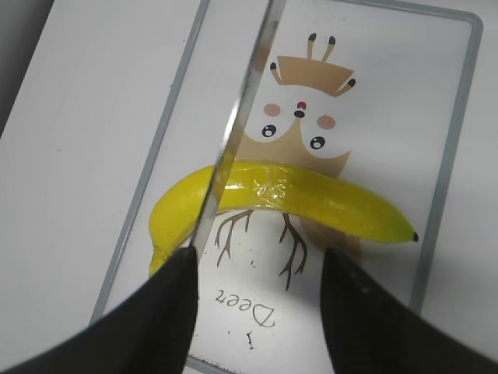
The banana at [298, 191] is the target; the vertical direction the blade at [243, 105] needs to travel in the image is down.
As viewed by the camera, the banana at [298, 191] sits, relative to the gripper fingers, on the right.
